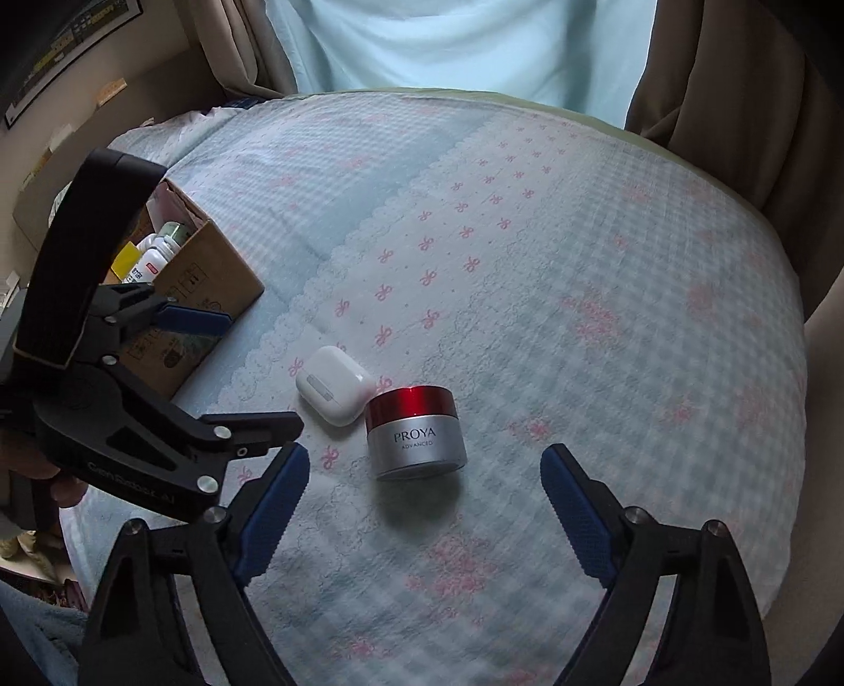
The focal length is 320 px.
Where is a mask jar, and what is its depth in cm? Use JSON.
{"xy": [414, 437], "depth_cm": 15.6}
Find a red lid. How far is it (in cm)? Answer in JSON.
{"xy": [400, 403], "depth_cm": 16.4}
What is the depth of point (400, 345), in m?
0.23
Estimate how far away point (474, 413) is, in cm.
20.3
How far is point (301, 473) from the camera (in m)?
0.11
